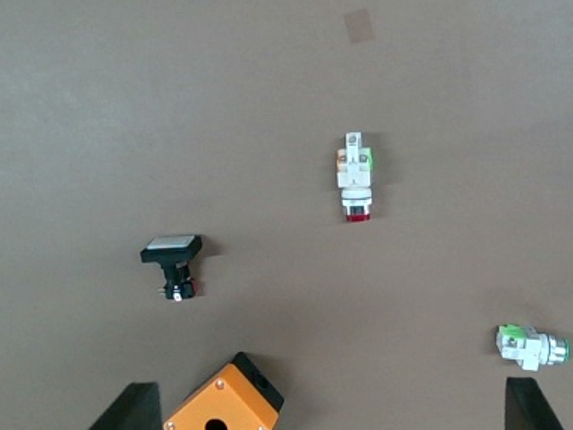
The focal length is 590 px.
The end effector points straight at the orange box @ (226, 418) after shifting 12.4 cm to the left and 19.3 cm down.
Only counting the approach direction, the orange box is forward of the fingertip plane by 34.9 cm.
